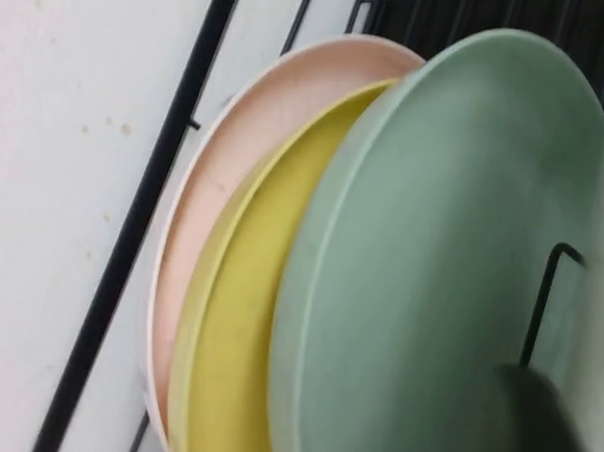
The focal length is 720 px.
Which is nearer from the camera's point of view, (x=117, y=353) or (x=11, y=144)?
(x=11, y=144)

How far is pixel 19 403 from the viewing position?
1.134ft

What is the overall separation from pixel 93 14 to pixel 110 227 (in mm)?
102

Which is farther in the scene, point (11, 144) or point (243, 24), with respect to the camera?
point (243, 24)

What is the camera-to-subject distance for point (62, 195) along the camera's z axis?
1.123ft

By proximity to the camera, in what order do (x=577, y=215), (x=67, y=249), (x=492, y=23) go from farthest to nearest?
(x=492, y=23)
(x=67, y=249)
(x=577, y=215)

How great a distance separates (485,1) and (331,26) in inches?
3.64

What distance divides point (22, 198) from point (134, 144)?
6.2 cm

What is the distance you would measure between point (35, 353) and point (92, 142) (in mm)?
106

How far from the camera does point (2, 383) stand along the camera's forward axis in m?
0.337

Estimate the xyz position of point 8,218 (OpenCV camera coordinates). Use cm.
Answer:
(-13.1, -0.3, 32.5)

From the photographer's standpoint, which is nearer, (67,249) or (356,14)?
(67,249)

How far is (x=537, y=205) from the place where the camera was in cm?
29.4

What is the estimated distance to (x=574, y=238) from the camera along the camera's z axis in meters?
0.298

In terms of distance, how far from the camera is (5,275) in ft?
1.077

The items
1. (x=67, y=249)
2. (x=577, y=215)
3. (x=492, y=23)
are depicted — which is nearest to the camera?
(x=577, y=215)

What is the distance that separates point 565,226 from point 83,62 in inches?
9.00

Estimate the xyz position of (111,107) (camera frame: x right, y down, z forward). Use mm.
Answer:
(-93, -58, 354)

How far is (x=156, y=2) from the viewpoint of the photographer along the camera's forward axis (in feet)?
1.189

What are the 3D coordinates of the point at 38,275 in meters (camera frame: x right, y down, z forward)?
(-0.124, 0.023, 0.342)

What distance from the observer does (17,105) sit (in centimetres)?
32.0

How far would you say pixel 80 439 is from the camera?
0.378 metres

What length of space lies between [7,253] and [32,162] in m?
0.043
